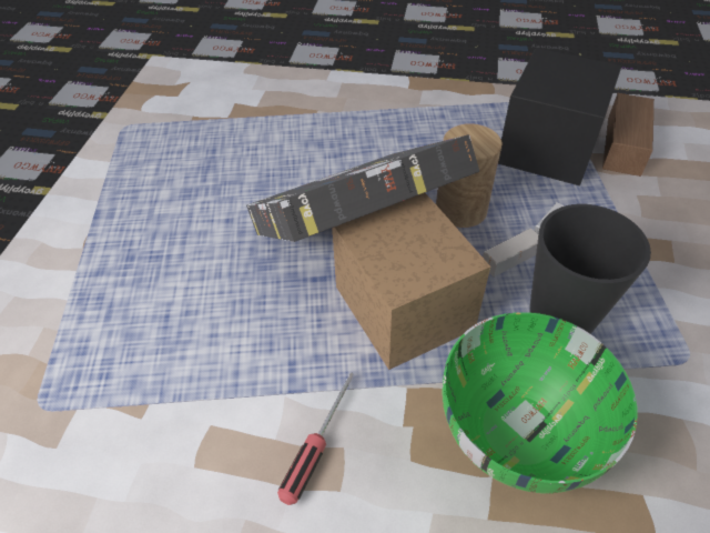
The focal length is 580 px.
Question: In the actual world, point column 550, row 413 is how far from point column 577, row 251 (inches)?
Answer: 5.1 inches.

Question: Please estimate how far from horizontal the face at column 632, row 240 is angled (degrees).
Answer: 82°.

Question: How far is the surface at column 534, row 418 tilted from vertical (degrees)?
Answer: 90°.

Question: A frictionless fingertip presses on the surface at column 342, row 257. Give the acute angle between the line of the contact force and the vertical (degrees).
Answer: 90°.

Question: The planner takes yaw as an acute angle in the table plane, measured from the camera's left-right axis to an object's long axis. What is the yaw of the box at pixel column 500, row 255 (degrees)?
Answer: 31°.

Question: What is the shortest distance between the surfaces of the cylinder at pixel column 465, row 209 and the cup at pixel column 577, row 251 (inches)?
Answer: 3.1 inches.

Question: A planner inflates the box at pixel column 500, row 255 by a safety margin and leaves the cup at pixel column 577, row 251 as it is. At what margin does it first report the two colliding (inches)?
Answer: 1.2 inches.

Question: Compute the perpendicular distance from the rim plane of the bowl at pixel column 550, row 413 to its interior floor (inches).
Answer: 2.2 inches.

